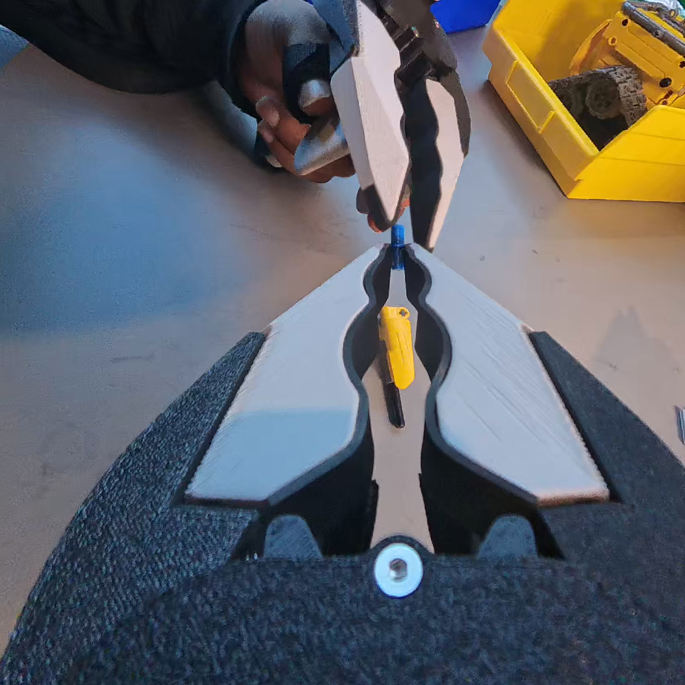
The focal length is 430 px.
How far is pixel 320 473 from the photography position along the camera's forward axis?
0.071m

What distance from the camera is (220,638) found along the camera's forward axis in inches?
2.07

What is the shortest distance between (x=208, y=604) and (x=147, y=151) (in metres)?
0.278

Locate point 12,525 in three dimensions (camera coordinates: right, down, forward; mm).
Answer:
(-109, 59, 175)

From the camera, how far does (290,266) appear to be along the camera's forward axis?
251mm

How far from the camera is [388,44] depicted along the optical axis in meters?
0.168

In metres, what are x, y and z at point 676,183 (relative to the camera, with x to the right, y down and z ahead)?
(0.319, -0.152, 0.353)

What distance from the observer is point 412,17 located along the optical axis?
188 millimetres

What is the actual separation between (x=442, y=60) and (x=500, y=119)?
0.780 ft

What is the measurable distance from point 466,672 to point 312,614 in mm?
17

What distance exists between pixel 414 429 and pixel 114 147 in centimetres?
23.7

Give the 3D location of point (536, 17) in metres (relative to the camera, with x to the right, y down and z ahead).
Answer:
(0.197, -0.330, 0.375)

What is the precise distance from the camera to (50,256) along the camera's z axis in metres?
0.224

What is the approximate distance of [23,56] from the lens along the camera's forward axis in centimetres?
28.4

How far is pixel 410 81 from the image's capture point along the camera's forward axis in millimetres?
200

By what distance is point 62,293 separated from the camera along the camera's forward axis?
8.53 inches
